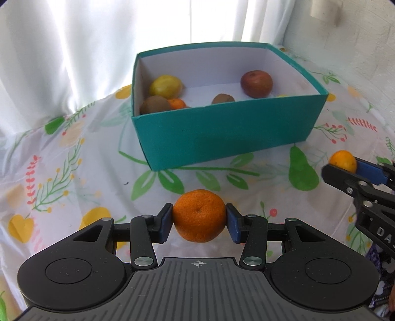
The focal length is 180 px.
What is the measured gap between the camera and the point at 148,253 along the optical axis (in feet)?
0.216

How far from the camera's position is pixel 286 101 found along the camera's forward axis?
206 mm

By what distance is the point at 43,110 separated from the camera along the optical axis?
0.969 ft

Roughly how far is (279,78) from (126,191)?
0.362 metres

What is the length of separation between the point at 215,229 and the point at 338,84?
2.027ft

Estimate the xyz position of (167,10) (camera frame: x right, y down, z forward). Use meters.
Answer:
(-0.067, -0.342, 0.305)

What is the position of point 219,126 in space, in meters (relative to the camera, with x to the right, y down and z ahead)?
(0.027, -0.044, 0.217)

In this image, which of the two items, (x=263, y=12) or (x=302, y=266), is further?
(x=263, y=12)

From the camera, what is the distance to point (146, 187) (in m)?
0.255

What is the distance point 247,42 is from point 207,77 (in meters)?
0.120

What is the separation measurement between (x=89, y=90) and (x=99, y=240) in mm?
403

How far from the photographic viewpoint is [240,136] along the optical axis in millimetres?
242

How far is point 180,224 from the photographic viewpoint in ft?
0.411

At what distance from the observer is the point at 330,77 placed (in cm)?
44.9

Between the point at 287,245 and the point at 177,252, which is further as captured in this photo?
the point at 177,252

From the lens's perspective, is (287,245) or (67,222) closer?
(287,245)

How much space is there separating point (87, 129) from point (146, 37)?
0.801ft

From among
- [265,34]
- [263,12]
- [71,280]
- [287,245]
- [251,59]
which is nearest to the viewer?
[71,280]

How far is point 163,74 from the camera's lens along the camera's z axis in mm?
343

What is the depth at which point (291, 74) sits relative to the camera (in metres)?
0.292

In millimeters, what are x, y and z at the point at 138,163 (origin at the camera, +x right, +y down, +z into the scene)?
(-92, 1, 280)

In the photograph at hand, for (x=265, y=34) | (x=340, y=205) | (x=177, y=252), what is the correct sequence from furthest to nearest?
(x=265, y=34) > (x=340, y=205) > (x=177, y=252)

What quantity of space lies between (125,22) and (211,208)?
396mm
